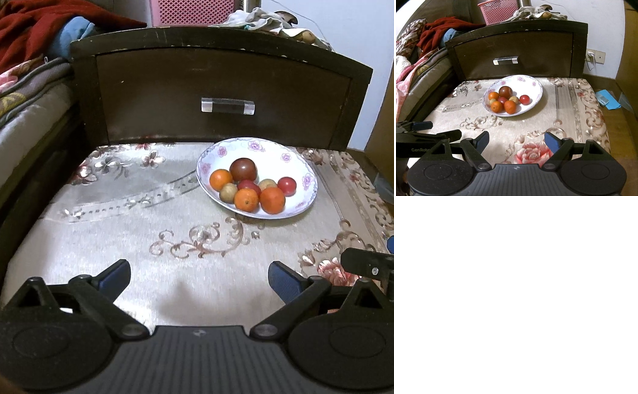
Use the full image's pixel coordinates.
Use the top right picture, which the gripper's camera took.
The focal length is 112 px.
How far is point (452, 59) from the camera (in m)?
0.411
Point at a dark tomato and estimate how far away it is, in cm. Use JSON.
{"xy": [505, 91], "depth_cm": 32.1}
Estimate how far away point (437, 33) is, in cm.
34.6
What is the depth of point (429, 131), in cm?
29.8
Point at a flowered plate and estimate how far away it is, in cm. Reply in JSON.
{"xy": [532, 84], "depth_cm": 35.2}
